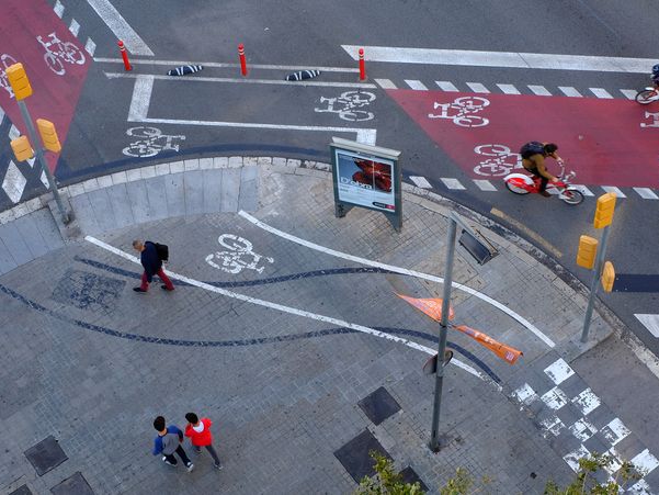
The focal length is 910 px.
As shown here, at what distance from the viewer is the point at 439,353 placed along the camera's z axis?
1424cm

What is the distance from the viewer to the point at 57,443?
664 inches

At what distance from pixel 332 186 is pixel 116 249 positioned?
193 inches

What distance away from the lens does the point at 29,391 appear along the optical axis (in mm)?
17558

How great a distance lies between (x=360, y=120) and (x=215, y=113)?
11.6ft

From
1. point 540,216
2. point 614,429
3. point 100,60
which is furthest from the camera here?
point 100,60

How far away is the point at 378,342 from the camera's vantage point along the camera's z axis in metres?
18.0

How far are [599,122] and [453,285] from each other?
6.22 meters

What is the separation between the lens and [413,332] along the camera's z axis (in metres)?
18.1

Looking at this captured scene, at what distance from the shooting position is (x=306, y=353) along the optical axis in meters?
17.9

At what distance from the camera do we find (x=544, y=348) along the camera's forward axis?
698 inches

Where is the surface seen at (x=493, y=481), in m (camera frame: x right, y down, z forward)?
(2.92, 4.15, 16.05)

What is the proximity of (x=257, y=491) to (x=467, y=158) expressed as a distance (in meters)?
9.33

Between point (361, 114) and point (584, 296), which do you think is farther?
point (361, 114)

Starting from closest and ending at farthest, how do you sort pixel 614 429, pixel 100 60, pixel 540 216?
1. pixel 614 429
2. pixel 540 216
3. pixel 100 60

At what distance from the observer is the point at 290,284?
745 inches

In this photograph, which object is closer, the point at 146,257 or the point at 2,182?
the point at 146,257

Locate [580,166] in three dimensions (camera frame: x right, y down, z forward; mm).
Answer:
(5816, -1880, 20848)

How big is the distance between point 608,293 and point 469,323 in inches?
119

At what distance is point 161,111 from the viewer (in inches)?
881

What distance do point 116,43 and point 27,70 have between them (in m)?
2.33

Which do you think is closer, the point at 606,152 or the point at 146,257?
the point at 146,257

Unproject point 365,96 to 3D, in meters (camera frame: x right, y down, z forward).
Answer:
(0.90, -3.75, 22.53)
